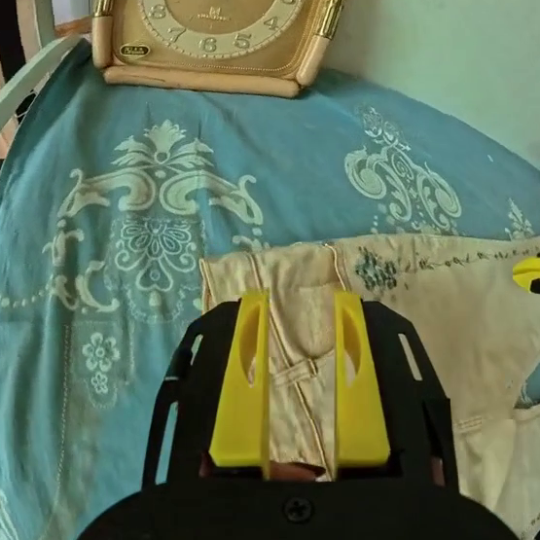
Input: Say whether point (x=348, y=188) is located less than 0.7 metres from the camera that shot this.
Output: yes
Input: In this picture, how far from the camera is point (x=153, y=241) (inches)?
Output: The depth is 10.6 inches.
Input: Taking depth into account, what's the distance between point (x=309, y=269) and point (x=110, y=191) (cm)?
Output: They're about 24.0 centimetres apart.
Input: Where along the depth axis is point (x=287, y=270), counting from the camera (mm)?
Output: Somewhere near 256 millimetres.
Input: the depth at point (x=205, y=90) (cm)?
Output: Point (x=205, y=90) sits about 38.4 centimetres away.
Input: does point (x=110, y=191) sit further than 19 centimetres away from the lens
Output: yes
